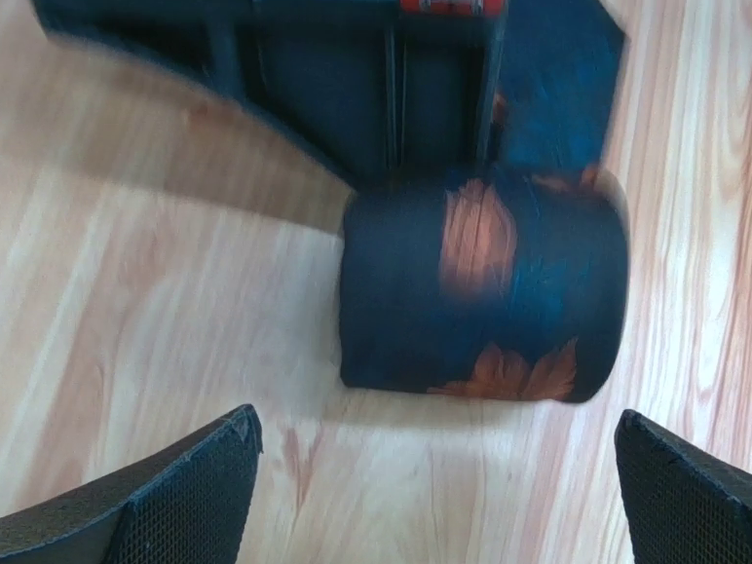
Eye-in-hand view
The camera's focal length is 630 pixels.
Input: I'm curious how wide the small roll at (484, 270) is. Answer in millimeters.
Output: About 66 mm, judging by the image.
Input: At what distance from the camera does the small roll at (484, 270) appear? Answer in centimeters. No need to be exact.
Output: That's 14 cm.
